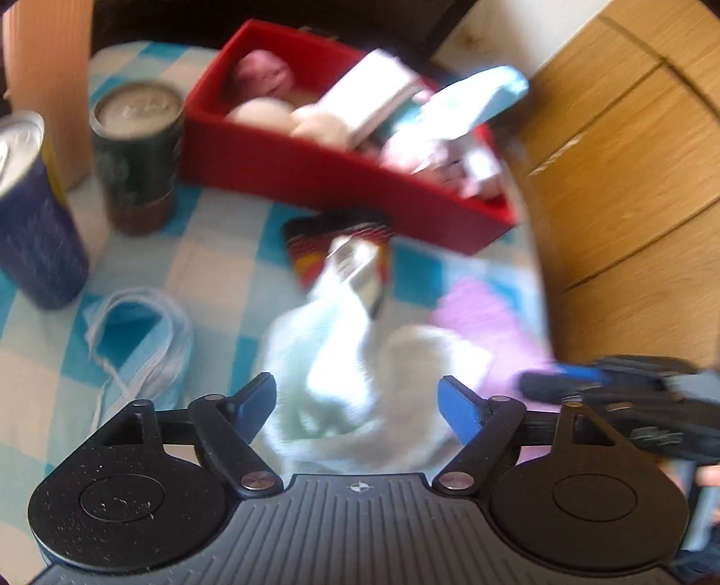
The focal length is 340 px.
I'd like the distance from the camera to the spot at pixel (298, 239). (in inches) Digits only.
9.0
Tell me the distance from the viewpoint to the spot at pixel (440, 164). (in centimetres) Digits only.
24.8
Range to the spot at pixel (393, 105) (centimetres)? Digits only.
25.9
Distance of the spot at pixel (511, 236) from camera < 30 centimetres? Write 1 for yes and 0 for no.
0
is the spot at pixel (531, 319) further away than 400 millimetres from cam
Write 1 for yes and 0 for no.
0
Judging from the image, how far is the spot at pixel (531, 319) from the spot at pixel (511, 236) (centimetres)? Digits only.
10.5
